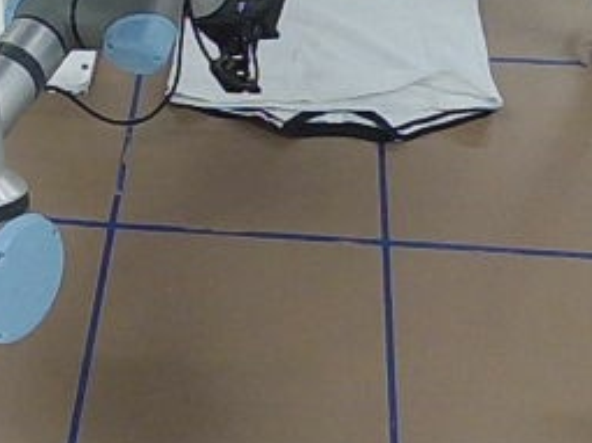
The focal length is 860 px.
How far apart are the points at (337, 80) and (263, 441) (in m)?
0.639
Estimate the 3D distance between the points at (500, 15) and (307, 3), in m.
0.345
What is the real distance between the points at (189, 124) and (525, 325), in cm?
59.5
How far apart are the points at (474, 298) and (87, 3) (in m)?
0.645
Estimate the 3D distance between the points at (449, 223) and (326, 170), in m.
0.201
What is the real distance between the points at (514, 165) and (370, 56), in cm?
31.0
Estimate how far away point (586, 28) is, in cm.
149.5
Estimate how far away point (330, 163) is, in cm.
132.6
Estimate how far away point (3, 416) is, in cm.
108.1
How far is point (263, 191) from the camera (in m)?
1.295
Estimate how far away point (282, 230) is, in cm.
125.4
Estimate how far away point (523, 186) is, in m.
1.305
